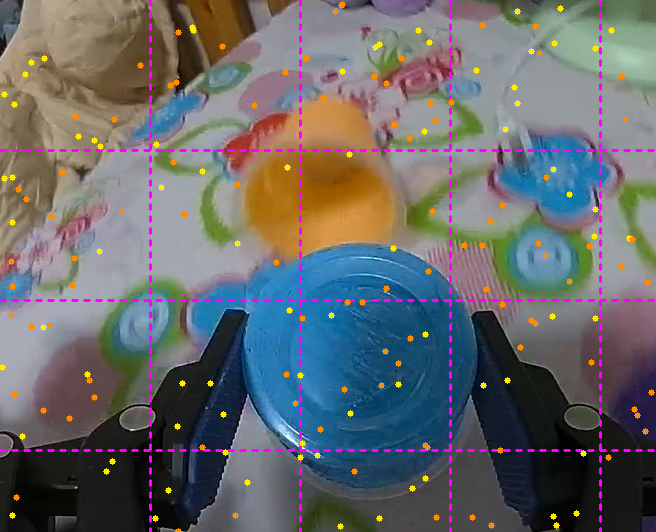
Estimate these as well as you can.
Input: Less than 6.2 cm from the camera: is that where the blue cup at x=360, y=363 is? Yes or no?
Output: No
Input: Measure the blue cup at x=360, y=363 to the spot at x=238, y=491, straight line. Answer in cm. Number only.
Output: 11.6
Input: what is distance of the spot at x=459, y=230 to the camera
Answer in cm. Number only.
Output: 24.2
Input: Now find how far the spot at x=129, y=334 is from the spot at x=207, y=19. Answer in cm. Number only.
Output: 56.9
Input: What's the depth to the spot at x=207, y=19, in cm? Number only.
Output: 64.7
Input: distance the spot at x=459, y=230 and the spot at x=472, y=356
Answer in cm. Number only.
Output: 14.8
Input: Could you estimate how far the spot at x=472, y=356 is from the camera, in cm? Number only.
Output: 10.3
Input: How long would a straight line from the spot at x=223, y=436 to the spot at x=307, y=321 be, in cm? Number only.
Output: 3.1
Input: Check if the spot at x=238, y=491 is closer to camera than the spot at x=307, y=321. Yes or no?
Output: No
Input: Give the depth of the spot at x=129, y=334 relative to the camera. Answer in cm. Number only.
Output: 24.5
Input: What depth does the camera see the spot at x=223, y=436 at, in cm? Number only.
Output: 9.0
